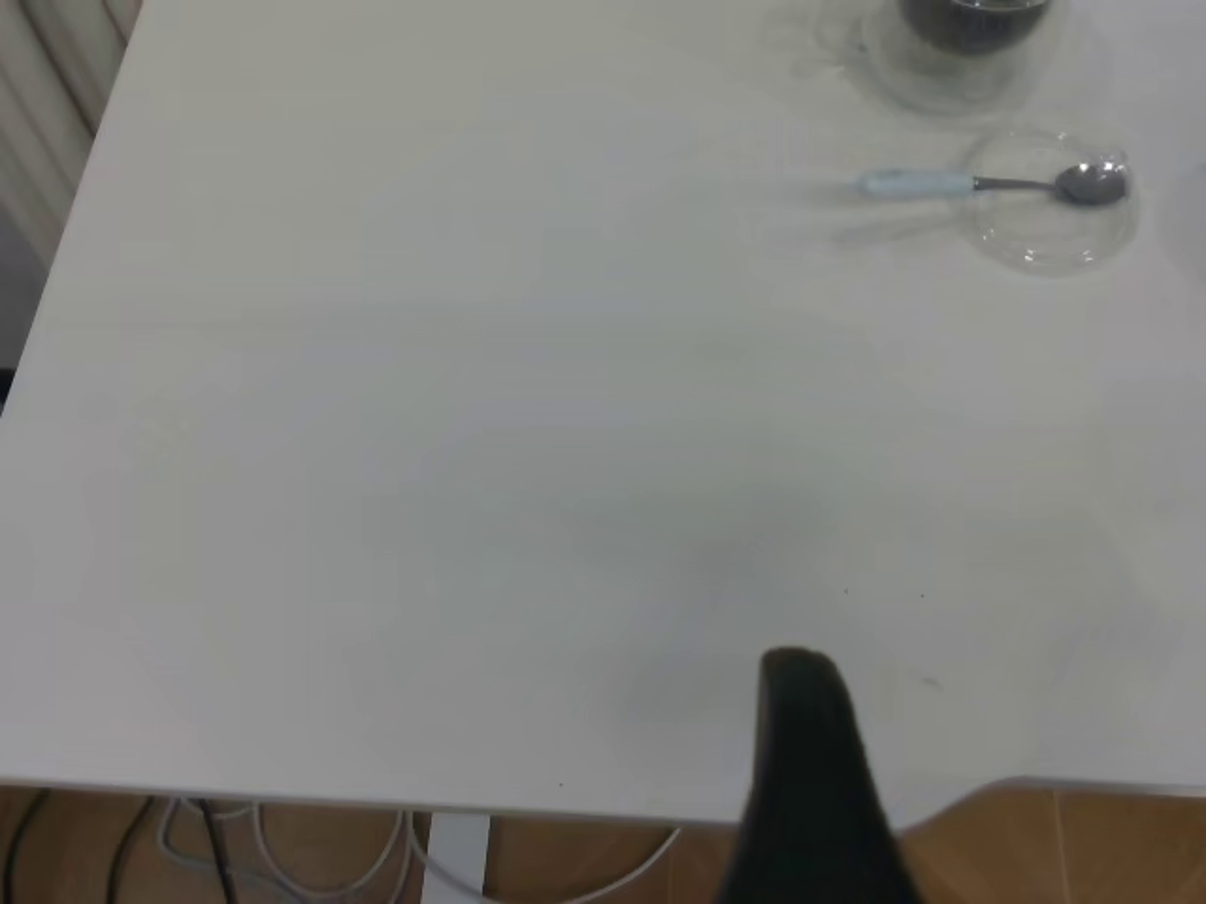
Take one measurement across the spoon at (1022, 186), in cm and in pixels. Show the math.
Real size ~ 12.6 cm
Endpoints: (864, 192), (1127, 183)
Apparent size = sqrt((1127 - 864)**2 + (192 - 183)**2) = 263 px
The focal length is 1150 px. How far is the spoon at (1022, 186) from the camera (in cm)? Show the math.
Depth = focal length * real size / apparent size = 1150 * 12.6 / 263 = 55.1 cm
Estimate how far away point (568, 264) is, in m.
0.56
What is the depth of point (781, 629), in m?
0.48
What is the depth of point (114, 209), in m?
0.57
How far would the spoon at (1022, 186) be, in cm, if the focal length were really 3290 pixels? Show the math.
Depth = focal length * real size / apparent size = 3290 * 12.6 / 263 = 157.6 cm
